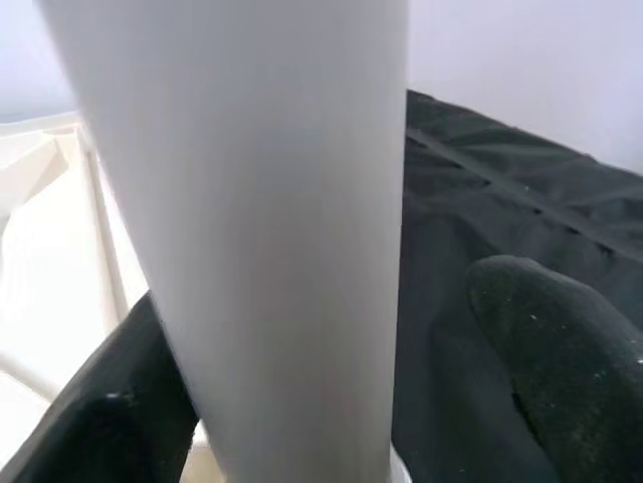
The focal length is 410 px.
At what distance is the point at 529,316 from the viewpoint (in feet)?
0.242

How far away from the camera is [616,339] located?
61 millimetres

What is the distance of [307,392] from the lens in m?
0.061

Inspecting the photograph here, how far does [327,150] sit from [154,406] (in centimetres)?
4.6

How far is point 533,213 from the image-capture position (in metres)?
0.300

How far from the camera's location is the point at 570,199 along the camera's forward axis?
12.22 inches

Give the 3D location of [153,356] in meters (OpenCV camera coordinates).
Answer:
(-0.025, 0.018, 0.062)

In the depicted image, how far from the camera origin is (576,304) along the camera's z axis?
6.8 cm

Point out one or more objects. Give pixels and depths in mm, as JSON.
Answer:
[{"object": "leg", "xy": [271, 200], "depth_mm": 53}]

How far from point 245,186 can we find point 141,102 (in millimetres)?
16

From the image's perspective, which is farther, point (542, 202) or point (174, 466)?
point (542, 202)

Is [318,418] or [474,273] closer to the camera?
[318,418]

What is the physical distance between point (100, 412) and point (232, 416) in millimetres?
19

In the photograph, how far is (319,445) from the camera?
66mm

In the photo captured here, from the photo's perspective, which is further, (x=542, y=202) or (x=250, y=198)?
(x=542, y=202)

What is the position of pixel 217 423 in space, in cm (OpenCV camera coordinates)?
(-1.7, 3.1, 6.7)

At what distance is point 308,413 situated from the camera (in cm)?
6.2

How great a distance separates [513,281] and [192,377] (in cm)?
6.4
